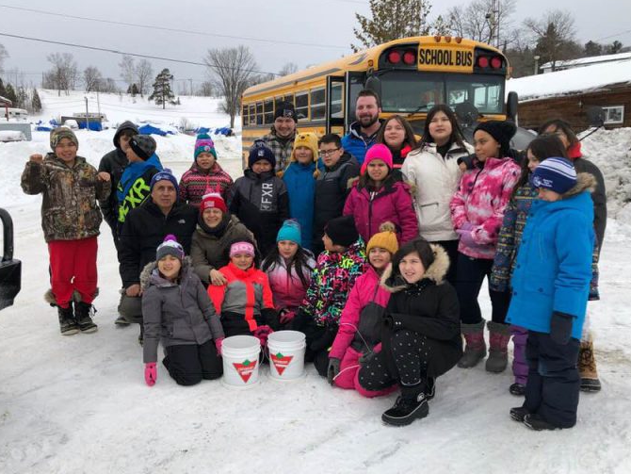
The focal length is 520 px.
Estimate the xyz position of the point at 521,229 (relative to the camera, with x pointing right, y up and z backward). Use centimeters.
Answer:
(127, 5, -324)

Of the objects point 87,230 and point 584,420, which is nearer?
point 584,420

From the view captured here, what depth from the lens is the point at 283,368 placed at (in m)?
3.60

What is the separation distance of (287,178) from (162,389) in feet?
6.94

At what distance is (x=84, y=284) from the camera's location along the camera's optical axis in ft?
15.0

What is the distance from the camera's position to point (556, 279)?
109 inches

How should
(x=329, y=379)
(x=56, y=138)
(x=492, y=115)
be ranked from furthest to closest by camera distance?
(x=492, y=115), (x=56, y=138), (x=329, y=379)

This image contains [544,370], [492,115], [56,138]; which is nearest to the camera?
[544,370]

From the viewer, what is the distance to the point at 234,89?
6278cm

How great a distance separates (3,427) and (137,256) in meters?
1.63

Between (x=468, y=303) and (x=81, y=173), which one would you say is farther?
(x=81, y=173)

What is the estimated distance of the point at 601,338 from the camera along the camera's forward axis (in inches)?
166

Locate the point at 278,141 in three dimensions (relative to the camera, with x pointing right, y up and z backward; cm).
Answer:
(-38, 98, -533)

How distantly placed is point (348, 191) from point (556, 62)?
44379 mm

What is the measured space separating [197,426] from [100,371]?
117 centimetres

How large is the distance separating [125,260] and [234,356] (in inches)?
55.0

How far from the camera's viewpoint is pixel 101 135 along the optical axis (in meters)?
28.6

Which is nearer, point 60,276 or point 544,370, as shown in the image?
point 544,370

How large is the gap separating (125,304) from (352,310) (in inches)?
73.0

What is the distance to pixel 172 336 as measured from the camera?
368 cm

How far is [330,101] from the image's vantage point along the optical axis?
7.58 m

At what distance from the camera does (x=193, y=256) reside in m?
4.16

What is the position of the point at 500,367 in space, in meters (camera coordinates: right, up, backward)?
(1.30, -0.91, -3.70)
